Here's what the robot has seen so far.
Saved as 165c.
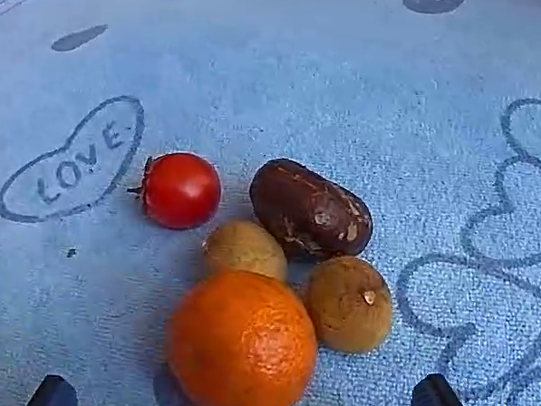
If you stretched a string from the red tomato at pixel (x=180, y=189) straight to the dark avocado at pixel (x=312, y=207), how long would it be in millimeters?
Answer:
52 mm
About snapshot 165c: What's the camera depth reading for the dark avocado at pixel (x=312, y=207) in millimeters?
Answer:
160 mm
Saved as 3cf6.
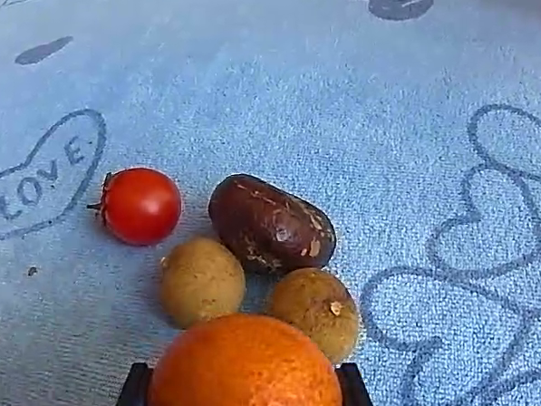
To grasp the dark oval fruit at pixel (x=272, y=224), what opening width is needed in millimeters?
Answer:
26 mm
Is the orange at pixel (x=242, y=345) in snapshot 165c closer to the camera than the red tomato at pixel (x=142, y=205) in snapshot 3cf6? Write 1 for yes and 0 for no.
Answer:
1
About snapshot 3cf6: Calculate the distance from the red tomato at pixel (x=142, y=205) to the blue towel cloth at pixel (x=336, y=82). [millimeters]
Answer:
116 mm
